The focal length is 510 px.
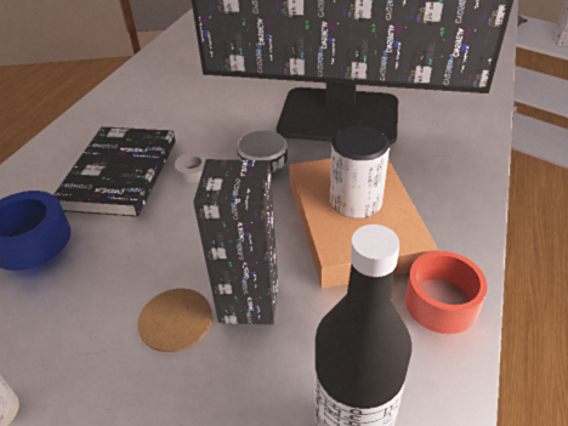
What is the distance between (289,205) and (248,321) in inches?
8.67

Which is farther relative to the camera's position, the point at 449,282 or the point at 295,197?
the point at 295,197

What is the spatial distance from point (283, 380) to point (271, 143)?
406 mm

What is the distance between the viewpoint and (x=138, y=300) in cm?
67.4

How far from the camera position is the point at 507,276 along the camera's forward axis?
175.2 centimetres

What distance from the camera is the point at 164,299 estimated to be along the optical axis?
669 millimetres

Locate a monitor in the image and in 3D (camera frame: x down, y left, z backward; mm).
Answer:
[353, 0], at (-341, -112, -807)

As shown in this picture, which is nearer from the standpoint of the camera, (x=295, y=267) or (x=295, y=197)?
(x=295, y=267)

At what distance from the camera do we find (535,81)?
7.244 ft

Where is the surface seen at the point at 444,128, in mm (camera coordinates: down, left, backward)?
(-157, -296, -930)

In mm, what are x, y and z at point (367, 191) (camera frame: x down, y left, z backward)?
(-29, -110, -671)

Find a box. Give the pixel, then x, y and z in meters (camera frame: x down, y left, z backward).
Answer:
(238, 239), at (0.028, 0.047, -0.535)

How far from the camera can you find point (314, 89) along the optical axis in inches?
40.36

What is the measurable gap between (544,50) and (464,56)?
4.453 feet

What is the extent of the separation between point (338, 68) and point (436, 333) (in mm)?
493

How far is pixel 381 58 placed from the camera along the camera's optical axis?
86.7cm

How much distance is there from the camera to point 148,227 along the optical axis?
77.0 centimetres

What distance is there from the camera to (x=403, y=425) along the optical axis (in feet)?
1.786
